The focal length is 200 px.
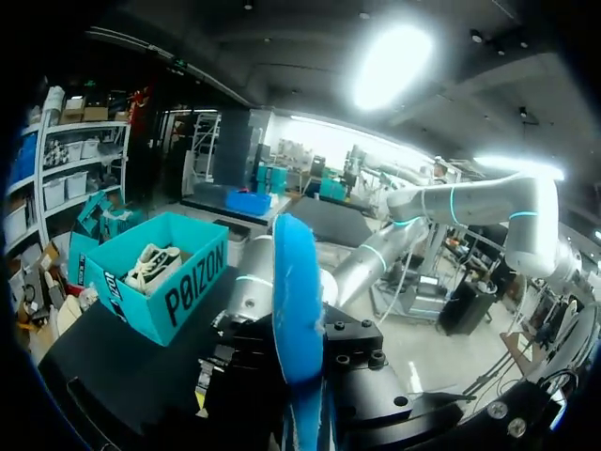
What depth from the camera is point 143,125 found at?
221.8cm

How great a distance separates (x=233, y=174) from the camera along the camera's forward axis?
1597mm

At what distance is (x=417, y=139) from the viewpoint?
3.353 m

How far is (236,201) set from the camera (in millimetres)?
1301

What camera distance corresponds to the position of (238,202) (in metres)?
1.300

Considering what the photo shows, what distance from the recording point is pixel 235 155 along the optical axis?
5.166ft
